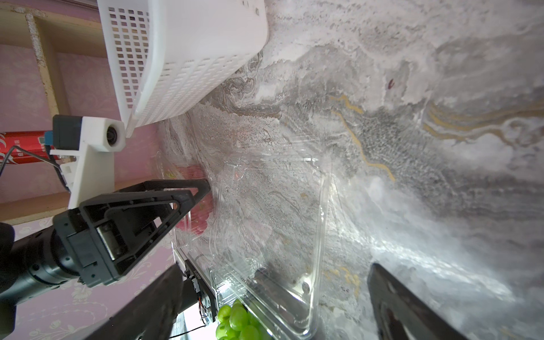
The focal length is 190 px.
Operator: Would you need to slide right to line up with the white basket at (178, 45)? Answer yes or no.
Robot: no
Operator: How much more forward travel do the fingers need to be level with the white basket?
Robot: about 8.5 centimetres
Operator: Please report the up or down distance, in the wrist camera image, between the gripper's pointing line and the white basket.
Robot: 9.9 centimetres up
